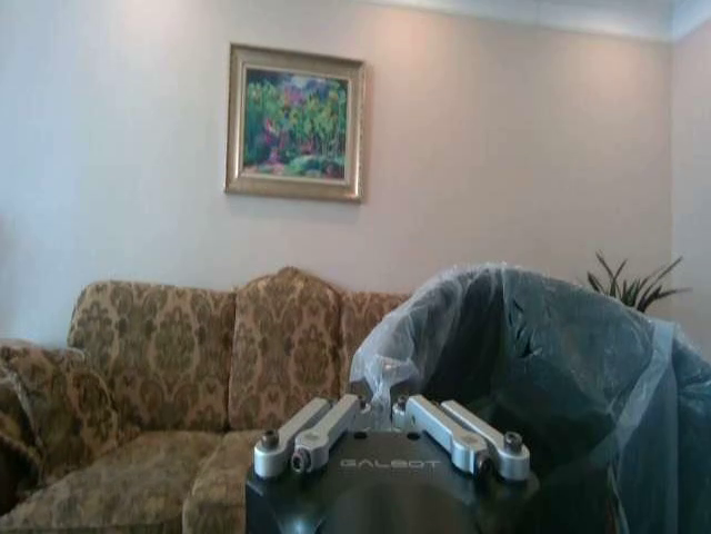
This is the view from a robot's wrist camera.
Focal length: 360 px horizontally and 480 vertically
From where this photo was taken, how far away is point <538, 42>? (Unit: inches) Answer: The camera is 95.0 inches from point <538, 42>.
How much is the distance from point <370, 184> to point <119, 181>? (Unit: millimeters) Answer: 1433 millimeters
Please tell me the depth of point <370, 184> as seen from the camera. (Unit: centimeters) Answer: 222.1 centimeters or so.
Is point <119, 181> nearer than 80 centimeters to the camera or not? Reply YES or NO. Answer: NO
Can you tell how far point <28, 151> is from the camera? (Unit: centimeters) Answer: Estimated at 196.5 centimeters.
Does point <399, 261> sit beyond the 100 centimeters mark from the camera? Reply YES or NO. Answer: YES
